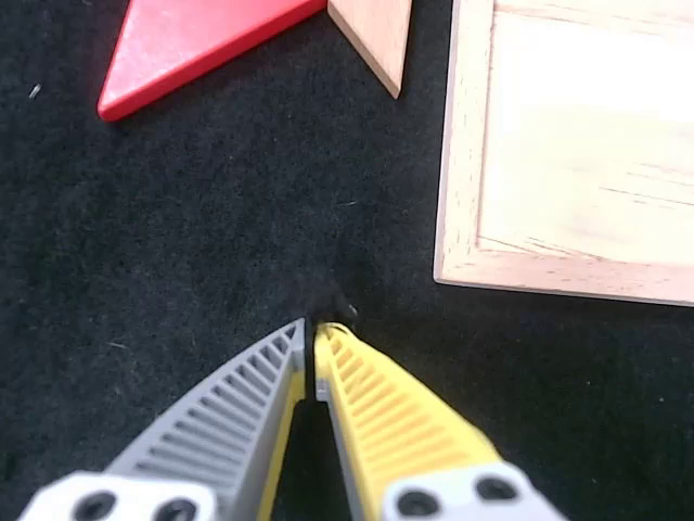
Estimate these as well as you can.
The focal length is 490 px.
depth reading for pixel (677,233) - 143 millimeters.
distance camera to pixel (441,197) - 141 millimeters.
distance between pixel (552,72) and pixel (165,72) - 111 millimeters.
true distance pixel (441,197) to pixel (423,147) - 16 millimeters.
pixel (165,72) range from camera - 133 millimeters.
